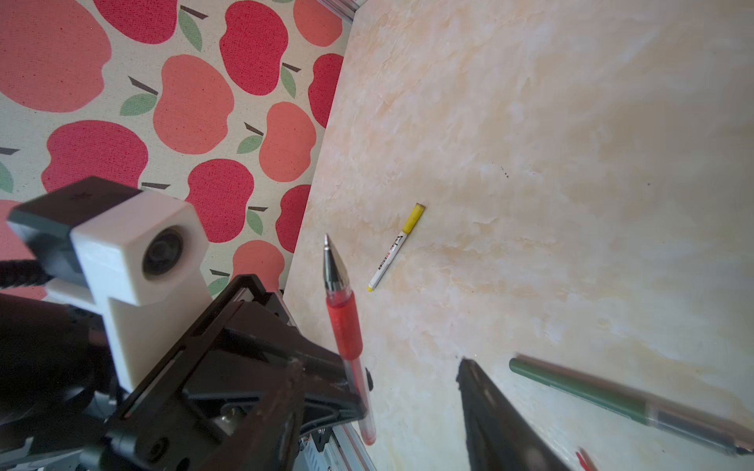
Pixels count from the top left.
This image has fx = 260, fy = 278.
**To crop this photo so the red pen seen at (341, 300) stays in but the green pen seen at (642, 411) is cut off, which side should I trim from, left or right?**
Right

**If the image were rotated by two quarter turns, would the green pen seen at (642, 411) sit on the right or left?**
Left

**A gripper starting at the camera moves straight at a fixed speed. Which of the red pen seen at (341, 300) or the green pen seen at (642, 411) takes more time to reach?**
The green pen

